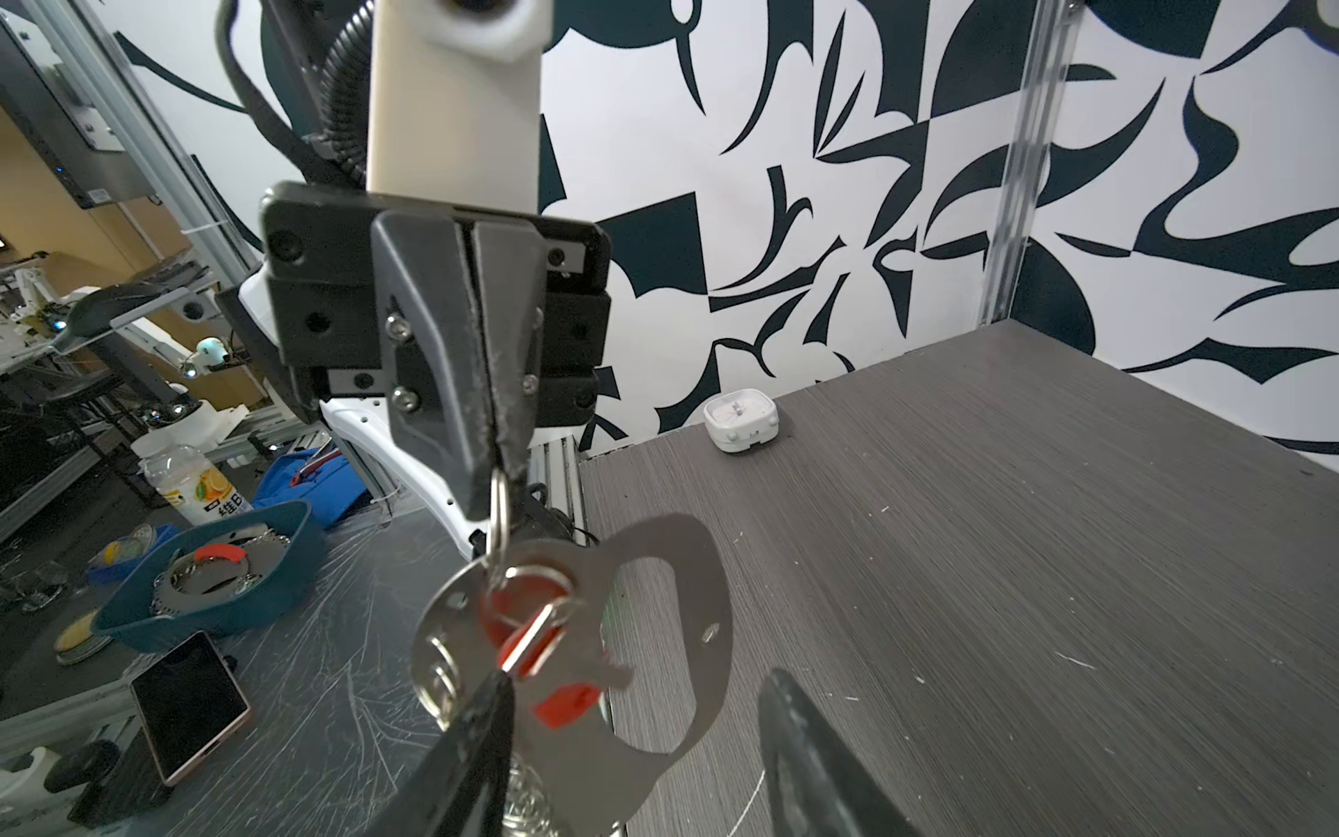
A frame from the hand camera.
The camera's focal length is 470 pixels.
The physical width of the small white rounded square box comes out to 9.5 cm.
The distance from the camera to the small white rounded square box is 64.0 cm.
